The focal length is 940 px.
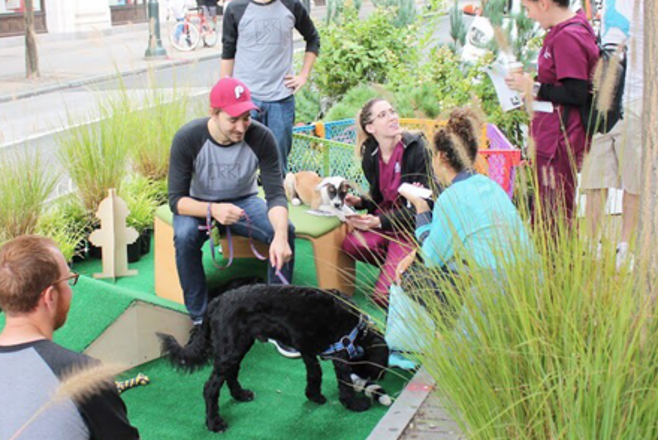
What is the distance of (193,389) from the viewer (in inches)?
170

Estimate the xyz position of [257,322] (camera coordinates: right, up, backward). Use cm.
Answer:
(-29, -42, -387)

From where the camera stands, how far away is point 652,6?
101 inches

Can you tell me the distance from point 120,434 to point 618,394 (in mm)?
1176

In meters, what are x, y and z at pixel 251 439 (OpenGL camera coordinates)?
(-0.32, -0.90, -3.86)

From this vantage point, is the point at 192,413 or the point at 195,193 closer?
the point at 192,413

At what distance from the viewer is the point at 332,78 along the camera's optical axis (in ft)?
26.9

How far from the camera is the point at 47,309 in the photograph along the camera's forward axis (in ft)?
7.69

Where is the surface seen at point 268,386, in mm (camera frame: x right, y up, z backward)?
(-280, -768, -4348)

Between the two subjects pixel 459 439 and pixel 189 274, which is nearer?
pixel 459 439

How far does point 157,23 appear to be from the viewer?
2095cm

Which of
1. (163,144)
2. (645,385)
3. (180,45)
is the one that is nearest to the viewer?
(645,385)

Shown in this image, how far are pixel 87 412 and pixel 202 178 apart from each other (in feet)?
8.80

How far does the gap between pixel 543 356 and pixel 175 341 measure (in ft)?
6.47

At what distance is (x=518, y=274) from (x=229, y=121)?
238 cm

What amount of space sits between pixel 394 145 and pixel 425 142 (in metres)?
0.17

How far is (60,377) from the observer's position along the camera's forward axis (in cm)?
216

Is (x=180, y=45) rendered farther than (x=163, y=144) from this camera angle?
Yes

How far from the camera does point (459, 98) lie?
748 centimetres

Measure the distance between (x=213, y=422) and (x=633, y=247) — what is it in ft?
6.74

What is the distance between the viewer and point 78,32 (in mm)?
23861

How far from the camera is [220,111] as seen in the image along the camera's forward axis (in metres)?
4.59

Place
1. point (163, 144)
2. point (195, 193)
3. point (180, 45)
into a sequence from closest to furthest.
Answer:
point (195, 193)
point (163, 144)
point (180, 45)
